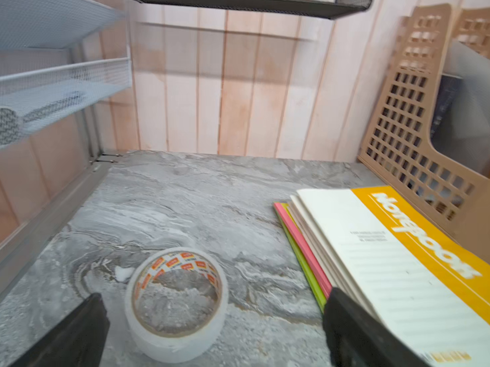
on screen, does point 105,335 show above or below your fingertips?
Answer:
Below
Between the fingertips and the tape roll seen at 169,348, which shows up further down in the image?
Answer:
The tape roll seen at 169,348
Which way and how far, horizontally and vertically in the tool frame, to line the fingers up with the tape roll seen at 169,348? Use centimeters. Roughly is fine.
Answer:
Left by 3 cm; down by 10 cm
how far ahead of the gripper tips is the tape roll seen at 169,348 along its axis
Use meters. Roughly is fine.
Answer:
~0.03 m
